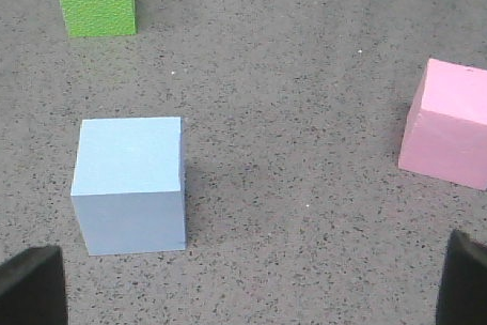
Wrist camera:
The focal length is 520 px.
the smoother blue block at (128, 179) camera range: 0.29 meters
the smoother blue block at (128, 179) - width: 0.06 meters
